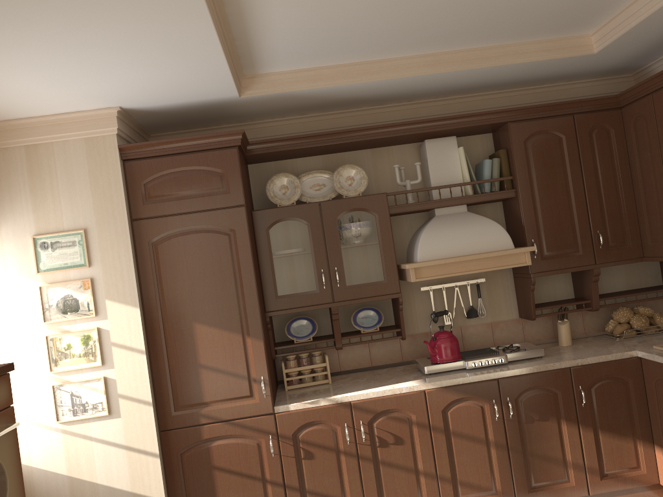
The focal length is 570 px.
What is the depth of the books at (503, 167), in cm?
362.1
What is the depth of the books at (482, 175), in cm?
361.9
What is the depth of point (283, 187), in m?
3.44
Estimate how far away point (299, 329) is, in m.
3.48
